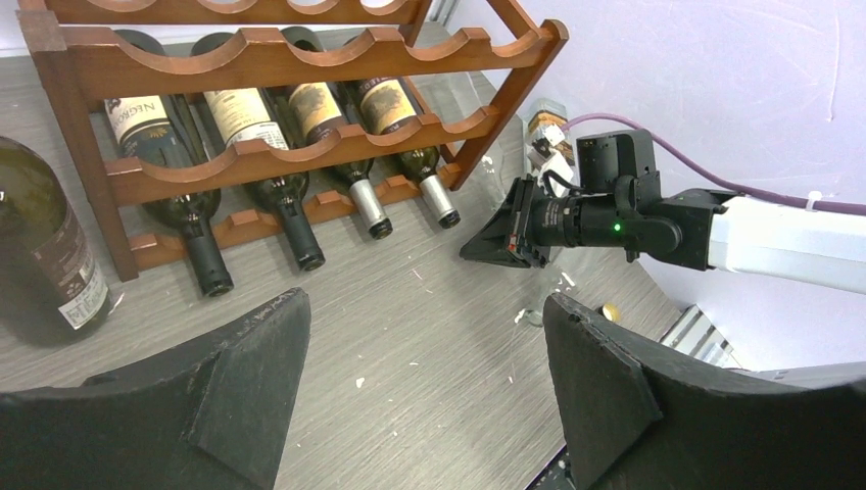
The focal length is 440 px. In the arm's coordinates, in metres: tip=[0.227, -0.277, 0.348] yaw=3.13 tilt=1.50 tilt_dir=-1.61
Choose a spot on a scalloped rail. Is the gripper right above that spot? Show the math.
Scalloped rail: pixel (145, 183)
Going straight down, the gripper lands at: (289, 463)
Offset right in the image ≈ -0.157 m
Offset up in the image ≈ 0.162 m
Image right, in the arm's axes = (cos(yaw), sin(yaw)) = (cos(3.13), sin(3.13)) = (-1.000, 0.012)
Image up, in the arm's axes = (-sin(yaw), cos(yaw)) = (-0.012, -1.000)
Move = offset right × image right + offset up × image up = -0.157 × (-1.000, 0.012) + 0.162 × (-0.012, -1.000) = (0.155, -0.164) m
Goal = tip + move = (0.227, -0.277) + (0.155, -0.164) = (0.382, -0.441) m
Length of the move = √(0.155² + (-0.164)²) = 0.226 m
Lined up (within 0.02 m)? 0.226 ≥ 0.02, so no
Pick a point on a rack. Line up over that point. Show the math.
Rack: pixel (91, 66)
Going straight down, the gripper lands at: (289, 463)
Offset right in the image ≈ -0.169 m
Offset up in the image ≈ 0.148 m
Image right, in the arm's axes = (cos(yaw), sin(yaw)) = (cos(3.13), sin(3.13)) = (-1.000, 0.012)
Image up, in the arm's axes = (-sin(yaw), cos(yaw)) = (-0.012, -1.000)
Move = offset right × image right + offset up × image up = -0.169 × (-1.000, 0.012) + 0.148 × (-0.012, -1.000) = (0.167, -0.150) m
Goal = tip + move = (0.227, -0.277) + (0.167, -0.150) = (0.394, -0.427) m
Length of the move = √(0.167² + (-0.150)²) = 0.224 m
Already lined up (within 0.02 m)? 0.224 ≥ 0.02, so no
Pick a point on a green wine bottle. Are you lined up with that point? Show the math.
Green wine bottle: pixel (323, 111)
Going straight down, the gripper lands at: (289, 463)
Offset right in the image ≈ -0.040 m (measured in the arm's xy plane; from this camera angle, the point appears right of the landing spot)
Offset up in the image ≈ 0.360 m
Image right, in the arm's axes = (cos(yaw), sin(yaw)) = (cos(3.13), sin(3.13)) = (-1.000, 0.012)
Image up, in the arm's axes = (-sin(yaw), cos(yaw)) = (-0.012, -1.000)
Move = offset right × image right + offset up × image up = -0.040 × (-1.000, 0.012) + 0.360 × (-0.012, -1.000) = (0.036, -0.360) m
Goal = tip + move = (0.227, -0.277) + (0.036, -0.360) = (0.263, -0.637) m
Length of the move = √(0.036² + (-0.360)²) = 0.362 m
Lined up (within 0.02 m)? 0.362 ≥ 0.02, so no
